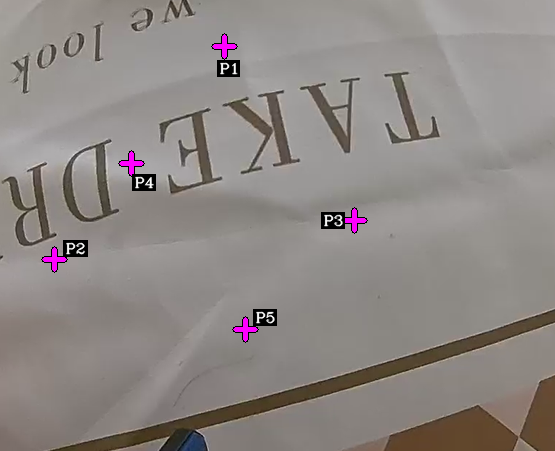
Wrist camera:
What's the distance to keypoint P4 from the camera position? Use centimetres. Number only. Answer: 15.5
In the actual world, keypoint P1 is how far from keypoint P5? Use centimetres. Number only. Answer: 10.4
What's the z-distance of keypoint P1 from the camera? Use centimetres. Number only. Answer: 16.2
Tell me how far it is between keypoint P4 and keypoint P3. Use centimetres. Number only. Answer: 8.2
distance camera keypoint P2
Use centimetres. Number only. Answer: 15.0
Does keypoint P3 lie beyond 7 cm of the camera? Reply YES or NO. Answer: YES
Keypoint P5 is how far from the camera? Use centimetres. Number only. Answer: 14.4
